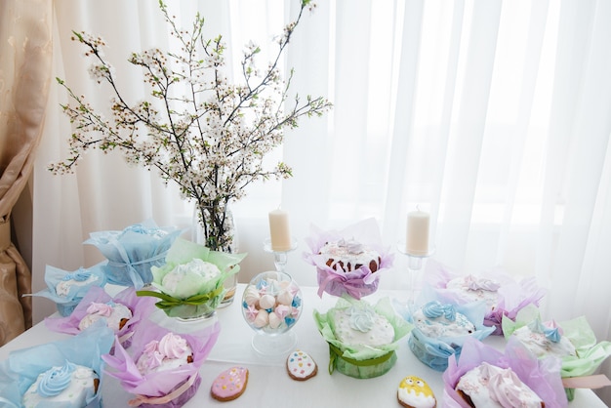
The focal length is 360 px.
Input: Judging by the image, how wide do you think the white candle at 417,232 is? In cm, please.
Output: 4.3 centimeters.
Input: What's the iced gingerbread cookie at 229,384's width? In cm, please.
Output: 5.2 centimeters.
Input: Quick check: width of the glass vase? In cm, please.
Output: 10.5 centimeters.
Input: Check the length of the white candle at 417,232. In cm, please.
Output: 9.1 centimeters.
